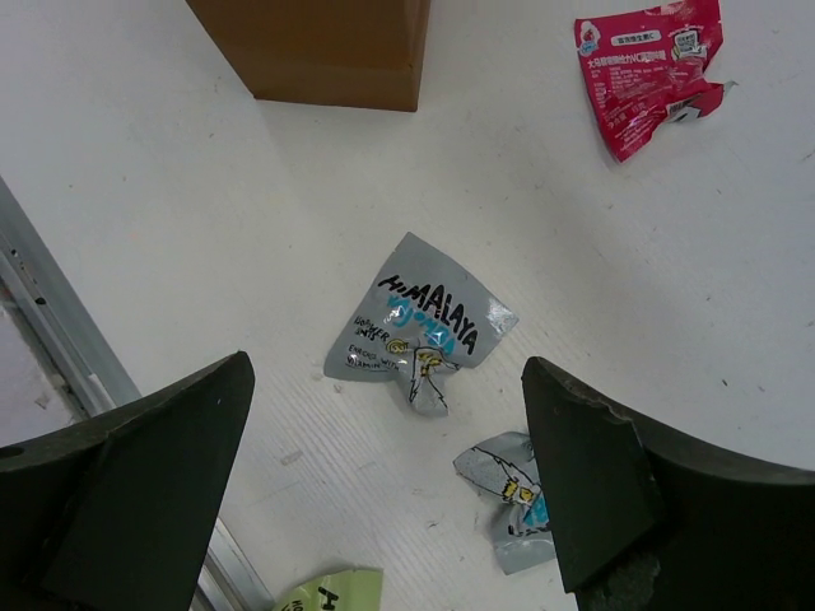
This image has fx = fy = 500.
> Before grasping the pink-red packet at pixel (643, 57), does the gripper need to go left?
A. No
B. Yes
A
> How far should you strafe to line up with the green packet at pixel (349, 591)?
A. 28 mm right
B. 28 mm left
B
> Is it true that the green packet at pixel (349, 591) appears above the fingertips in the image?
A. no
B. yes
A
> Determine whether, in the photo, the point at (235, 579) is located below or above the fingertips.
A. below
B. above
A
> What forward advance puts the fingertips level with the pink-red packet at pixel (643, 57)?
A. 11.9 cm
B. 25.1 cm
B
